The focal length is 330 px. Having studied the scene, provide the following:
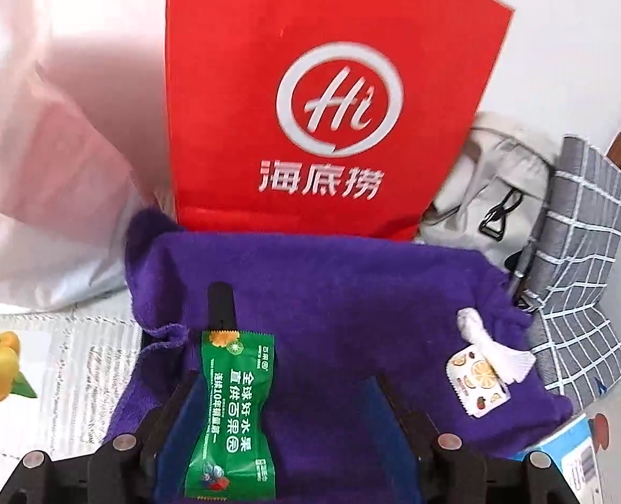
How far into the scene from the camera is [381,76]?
192 millimetres

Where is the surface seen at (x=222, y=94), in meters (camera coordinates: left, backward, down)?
(0.053, -0.187, -0.101)

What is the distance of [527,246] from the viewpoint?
0.314m

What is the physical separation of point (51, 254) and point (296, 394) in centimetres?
19.7

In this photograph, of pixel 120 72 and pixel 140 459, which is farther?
pixel 120 72

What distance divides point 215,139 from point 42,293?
0.171 m

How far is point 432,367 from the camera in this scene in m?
0.258

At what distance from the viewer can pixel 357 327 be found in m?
0.271

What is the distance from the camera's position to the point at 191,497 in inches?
5.64

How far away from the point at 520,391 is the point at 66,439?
381 millimetres

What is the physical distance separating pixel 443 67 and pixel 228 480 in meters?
0.306

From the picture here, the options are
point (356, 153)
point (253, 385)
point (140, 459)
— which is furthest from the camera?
point (356, 153)

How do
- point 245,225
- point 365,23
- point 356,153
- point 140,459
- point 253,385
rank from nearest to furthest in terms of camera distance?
1. point 140,459
2. point 365,23
3. point 253,385
4. point 356,153
5. point 245,225

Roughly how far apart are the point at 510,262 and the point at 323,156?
0.262 metres

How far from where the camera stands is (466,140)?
28.8cm

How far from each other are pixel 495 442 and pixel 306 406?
166 millimetres

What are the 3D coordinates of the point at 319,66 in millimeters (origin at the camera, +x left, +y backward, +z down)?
(-7, -183, -117)

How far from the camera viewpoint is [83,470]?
56 millimetres

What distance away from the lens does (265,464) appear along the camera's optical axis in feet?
0.563

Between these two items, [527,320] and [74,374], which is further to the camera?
[527,320]

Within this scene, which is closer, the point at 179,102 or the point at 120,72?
the point at 179,102

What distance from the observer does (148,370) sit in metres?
0.165

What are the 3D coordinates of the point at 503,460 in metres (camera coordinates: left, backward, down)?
(-0.056, -0.067, 0.056)
